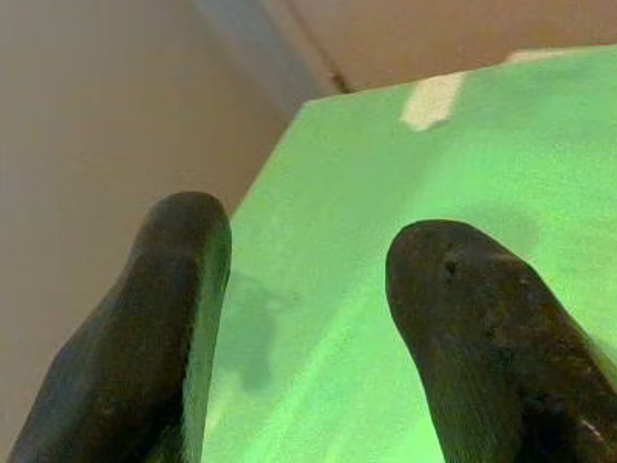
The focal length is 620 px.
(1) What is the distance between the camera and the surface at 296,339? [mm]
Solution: approx. 324 millimeters
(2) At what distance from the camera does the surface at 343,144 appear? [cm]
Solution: approx. 42.1 centimeters
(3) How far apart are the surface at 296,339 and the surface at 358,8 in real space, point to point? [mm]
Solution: approx. 660 millimeters
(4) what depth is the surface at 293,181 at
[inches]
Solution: approx. 16.7 inches
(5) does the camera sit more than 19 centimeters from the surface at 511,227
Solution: yes
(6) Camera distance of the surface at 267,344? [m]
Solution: approx. 0.332 meters
